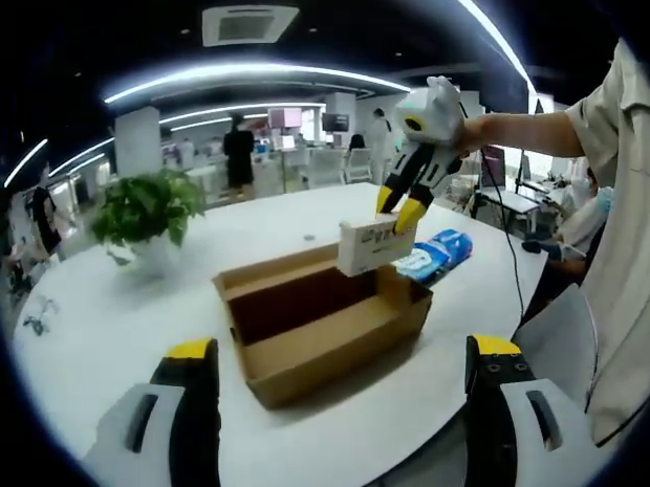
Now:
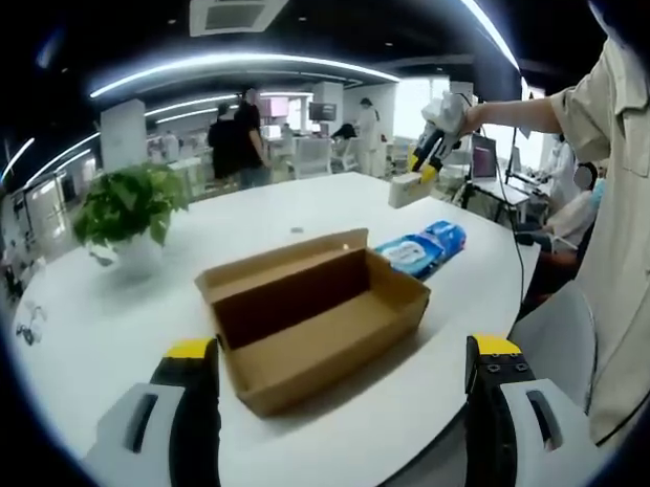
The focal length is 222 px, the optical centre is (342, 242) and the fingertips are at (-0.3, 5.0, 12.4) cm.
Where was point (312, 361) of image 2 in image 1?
[320, 357]
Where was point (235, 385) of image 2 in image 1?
[245, 375]
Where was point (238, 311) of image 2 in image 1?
[252, 309]
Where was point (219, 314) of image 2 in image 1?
[234, 311]
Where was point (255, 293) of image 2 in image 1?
[268, 293]
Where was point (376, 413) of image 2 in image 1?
[379, 407]
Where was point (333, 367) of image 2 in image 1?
[340, 359]
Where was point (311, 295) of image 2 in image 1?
[321, 297]
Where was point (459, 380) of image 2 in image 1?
[460, 380]
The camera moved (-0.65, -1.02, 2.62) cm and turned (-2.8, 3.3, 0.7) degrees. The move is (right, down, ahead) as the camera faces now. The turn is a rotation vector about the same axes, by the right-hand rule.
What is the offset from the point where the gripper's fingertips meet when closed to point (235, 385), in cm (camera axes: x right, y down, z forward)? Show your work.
Same point in image 1: (245, 375)
Lens distortion: too large to triangulate
Estimated depth ≈ 16.8 cm
Right of the camera ≈ -10.8 cm
Down from the camera ≈ 14.4 cm
Offset = (right, down, depth) − fingertips = (-10.8, 14.4, 16.8) − (-0.3, 5.0, 12.4) = (-10.5, 9.4, 4.4) cm
Between the fingers? no
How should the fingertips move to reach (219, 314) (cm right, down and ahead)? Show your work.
Same point in image 1: (234, 311)
Lens distortion: too large to triangulate
Estimated depth ≈ 27.6 cm
Right of the camera ≈ -18.0 cm
Down from the camera ≈ 10.6 cm
Offset = (right, down, depth) − fingertips = (-18.0, 10.6, 27.6) − (-0.3, 5.0, 12.4) = (-17.7, 5.6, 15.2) cm
Between the fingers? no
